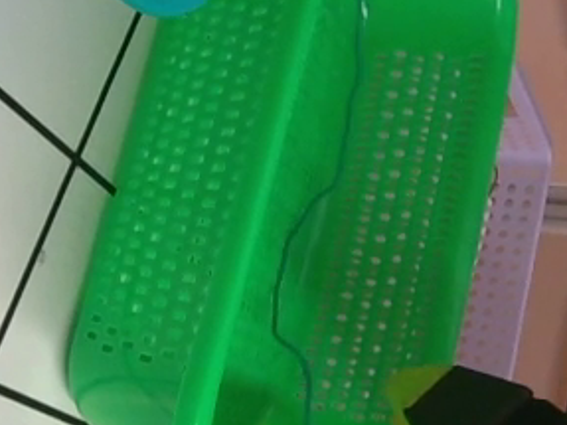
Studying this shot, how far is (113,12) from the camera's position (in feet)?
1.113

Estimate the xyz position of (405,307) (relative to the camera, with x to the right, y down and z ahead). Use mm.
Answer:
(74, 58, 489)

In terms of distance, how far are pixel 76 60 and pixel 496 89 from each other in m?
0.297

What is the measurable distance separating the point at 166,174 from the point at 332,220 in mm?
217

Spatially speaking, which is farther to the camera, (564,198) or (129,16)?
(564,198)

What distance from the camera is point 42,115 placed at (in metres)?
0.307

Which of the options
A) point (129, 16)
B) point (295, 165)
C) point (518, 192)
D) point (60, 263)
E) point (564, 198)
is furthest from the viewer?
point (564, 198)

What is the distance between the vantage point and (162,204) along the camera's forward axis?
0.310 meters

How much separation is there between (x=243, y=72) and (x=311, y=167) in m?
0.202

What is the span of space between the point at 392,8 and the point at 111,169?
0.265 m

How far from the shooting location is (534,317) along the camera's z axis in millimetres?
889

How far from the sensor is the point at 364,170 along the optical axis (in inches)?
20.54

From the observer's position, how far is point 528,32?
70.1cm

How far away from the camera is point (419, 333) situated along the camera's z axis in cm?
48.2

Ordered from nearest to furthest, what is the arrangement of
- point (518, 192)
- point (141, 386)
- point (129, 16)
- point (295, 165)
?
1. point (141, 386)
2. point (129, 16)
3. point (295, 165)
4. point (518, 192)

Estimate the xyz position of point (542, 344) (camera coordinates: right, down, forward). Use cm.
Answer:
(27.5, 14.3, 87.1)

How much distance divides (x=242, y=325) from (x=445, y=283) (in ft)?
0.424

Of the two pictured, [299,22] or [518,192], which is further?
[518,192]

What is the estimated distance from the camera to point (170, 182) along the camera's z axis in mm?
311

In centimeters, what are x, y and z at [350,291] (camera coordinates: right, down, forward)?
(4.1, 5.0, 49.9)

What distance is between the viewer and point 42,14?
30.3 centimetres

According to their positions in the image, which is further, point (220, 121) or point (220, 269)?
point (220, 121)

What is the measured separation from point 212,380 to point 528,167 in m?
0.567
